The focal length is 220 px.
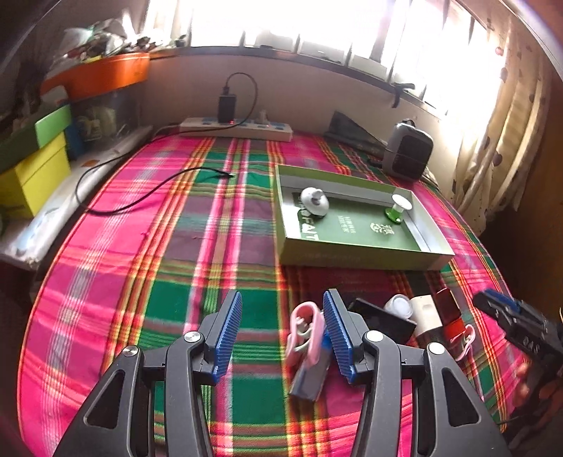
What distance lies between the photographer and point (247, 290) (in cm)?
18.4

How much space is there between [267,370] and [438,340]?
18.4 cm

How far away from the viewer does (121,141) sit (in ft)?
1.206

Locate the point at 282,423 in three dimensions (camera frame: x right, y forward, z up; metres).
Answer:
(0.001, 0.110, -0.128)

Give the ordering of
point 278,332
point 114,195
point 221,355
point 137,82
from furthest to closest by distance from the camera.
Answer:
1. point 137,82
2. point 114,195
3. point 278,332
4. point 221,355

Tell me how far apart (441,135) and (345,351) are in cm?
82.6

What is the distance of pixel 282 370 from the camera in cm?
14.0

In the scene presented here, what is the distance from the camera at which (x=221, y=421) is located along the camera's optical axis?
104mm

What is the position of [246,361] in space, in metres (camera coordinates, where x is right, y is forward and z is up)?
(-0.025, 0.140, -0.091)

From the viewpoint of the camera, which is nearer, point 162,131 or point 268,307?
point 268,307

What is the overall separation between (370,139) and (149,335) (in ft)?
2.030

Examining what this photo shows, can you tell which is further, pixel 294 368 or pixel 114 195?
pixel 114 195

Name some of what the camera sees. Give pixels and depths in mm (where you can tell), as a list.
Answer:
- loose cable (140, 197)
- white power strip (235, 128): 422 mm
- black charger (227, 105): 400 mm

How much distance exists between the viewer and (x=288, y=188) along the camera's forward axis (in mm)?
306

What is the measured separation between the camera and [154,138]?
395 millimetres

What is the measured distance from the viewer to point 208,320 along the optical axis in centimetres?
8.7

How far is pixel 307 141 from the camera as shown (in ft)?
1.620

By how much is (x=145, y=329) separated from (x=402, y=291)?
25.7 centimetres
